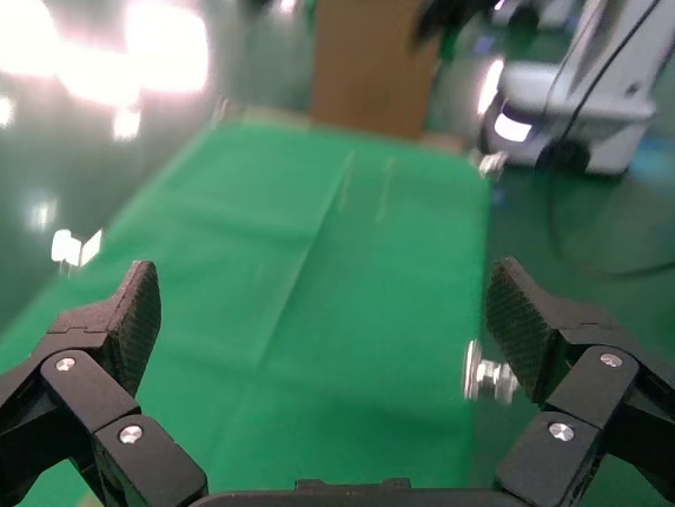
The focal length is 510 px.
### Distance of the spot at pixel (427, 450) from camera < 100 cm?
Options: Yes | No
Yes

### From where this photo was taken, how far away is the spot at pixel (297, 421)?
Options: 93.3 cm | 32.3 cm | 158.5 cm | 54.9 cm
54.9 cm

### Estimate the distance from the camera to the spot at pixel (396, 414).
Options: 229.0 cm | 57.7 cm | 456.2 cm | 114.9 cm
57.7 cm

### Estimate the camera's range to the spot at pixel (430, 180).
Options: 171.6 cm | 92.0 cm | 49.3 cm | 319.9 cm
92.0 cm

